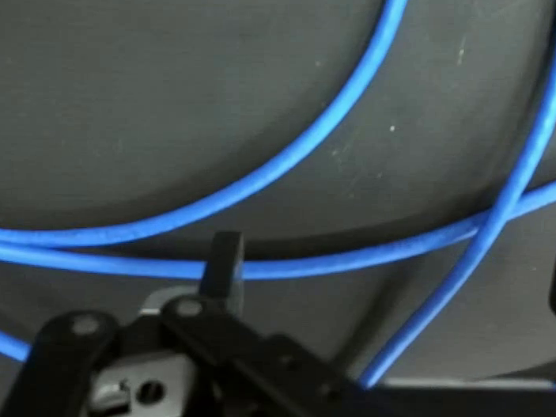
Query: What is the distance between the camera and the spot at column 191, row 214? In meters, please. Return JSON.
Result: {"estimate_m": 0.183}
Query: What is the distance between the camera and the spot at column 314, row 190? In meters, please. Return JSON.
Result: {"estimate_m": 0.182}
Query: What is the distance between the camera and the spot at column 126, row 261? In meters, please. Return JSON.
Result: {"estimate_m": 0.191}
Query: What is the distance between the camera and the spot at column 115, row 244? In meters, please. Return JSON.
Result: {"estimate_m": 0.192}
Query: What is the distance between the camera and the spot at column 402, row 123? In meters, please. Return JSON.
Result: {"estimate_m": 0.174}
